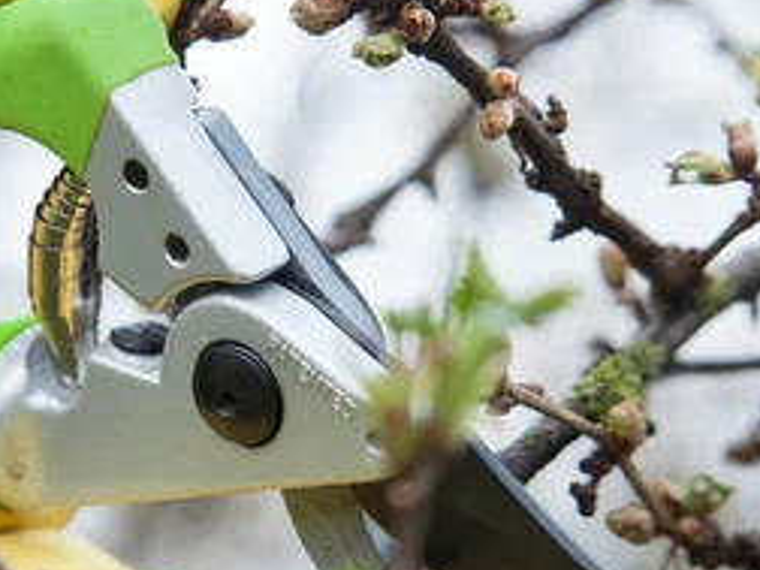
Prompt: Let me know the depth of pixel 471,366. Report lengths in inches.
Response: about 11.8 inches

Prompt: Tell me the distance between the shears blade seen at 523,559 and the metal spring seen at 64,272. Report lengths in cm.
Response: about 8.9 centimetres

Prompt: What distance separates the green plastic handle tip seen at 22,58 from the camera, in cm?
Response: about 41.2 centimetres

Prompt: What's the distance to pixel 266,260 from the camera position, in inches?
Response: about 15.7 inches

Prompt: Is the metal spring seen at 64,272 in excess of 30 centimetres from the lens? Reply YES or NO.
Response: YES

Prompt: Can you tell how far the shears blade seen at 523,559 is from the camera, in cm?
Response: about 39.0 centimetres

